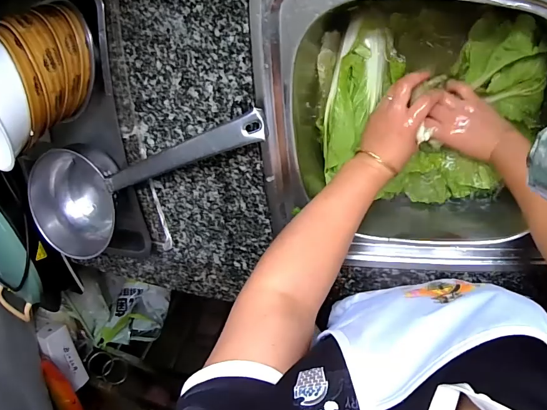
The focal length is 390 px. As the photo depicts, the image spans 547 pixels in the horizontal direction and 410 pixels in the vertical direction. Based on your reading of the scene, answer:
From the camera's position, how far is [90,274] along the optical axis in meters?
0.99

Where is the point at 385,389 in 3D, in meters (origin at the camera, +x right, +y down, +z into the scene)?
(0.059, 0.113, 0.208)

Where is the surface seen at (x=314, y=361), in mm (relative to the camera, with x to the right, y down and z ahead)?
(22, 112, 260)

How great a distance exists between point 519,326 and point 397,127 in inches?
11.57

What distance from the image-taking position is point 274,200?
48.6 centimetres

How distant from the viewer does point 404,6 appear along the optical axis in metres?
0.40

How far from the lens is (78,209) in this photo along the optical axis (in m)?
0.58

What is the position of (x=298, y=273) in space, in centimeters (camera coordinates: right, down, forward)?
(2.1, 6.3, 35.7)

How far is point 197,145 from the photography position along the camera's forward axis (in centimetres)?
41.1

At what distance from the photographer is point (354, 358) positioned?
0.806 ft

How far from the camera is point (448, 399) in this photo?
8.34 inches

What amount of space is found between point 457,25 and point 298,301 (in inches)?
14.53

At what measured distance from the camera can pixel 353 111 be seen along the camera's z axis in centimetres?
46.8

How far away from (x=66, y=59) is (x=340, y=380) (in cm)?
41.6

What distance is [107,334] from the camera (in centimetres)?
117.7

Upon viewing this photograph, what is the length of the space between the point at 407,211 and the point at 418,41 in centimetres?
24.2
